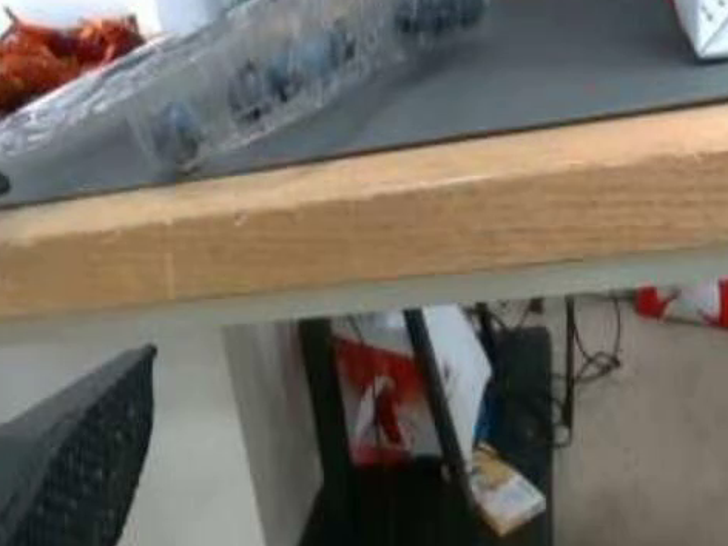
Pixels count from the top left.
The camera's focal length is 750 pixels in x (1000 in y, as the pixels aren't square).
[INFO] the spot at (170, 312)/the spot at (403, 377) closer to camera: spot at (170, 312)
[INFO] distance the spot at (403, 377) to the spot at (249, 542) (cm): 34
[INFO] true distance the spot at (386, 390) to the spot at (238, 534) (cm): 32
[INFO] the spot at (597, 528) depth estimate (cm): 129
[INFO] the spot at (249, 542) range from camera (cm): 117
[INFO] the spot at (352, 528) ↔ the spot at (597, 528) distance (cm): 43
